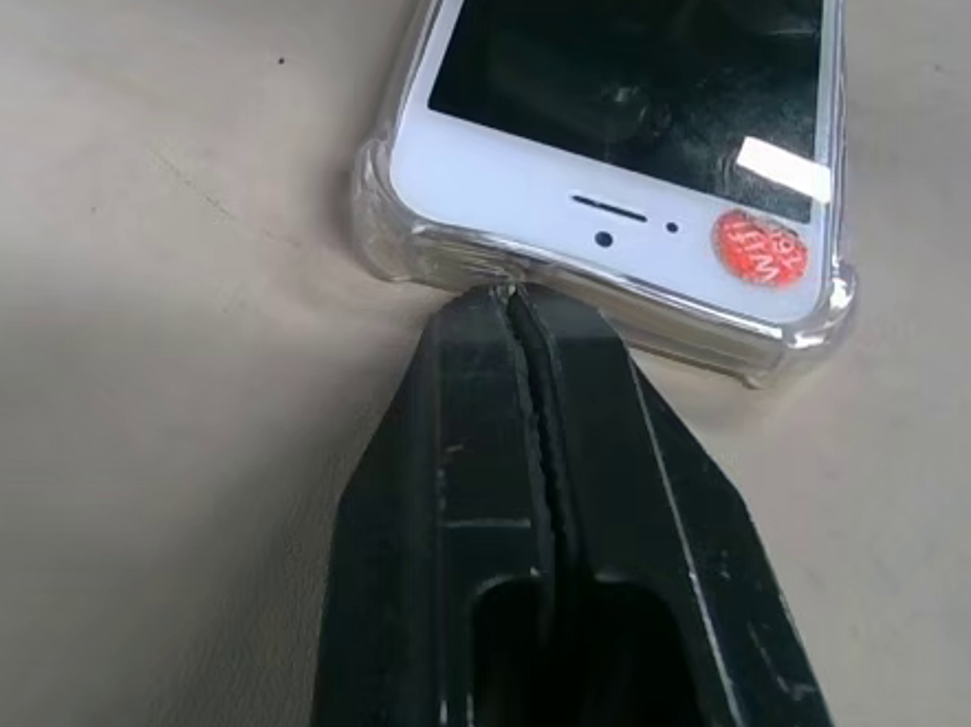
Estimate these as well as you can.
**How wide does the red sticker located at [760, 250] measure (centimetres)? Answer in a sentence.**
For the red sticker located at [760, 250], the width is 1.1 cm.

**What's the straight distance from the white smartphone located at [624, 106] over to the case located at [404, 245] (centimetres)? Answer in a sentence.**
The distance of the white smartphone located at [624, 106] from the case located at [404, 245] is about 3.5 cm.

